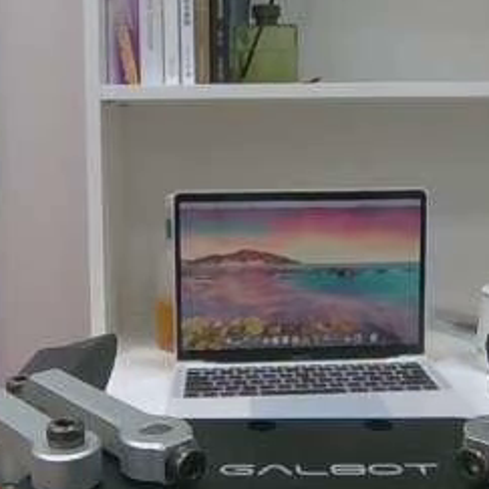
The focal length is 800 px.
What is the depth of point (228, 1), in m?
1.059
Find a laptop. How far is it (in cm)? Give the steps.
Location: (300, 296)
Edges: (176, 303), (425, 303)
Span in pixels = 425 − 176 = 249 px
Physical span ≈ 30.0 cm
Depth = focal length × physical span ÷ span in pixels = 800 × 30.0 ÷ 249 = 96.4 cm
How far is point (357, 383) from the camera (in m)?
0.868
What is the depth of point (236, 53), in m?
1.105
